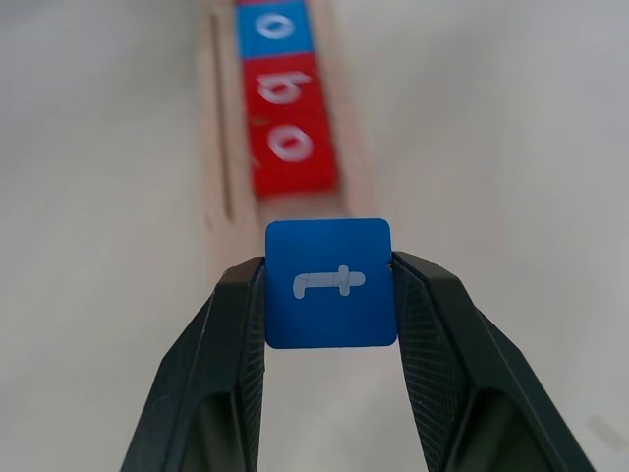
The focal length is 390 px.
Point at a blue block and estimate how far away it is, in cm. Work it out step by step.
Pixel: (330, 299)
Opposite edges: (328, 221), (331, 346)
Apparent span = √((331 − 328)² + (346 − 221)²) = 125 px
Physical span ≈ 3.1 cm
Distance from the camera = focal length × physical span ÷ apparent span = 390 × 3.1 ÷ 125 = 9.7 cm
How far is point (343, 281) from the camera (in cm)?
9.4
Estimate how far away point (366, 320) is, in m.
0.093
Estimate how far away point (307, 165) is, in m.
0.136
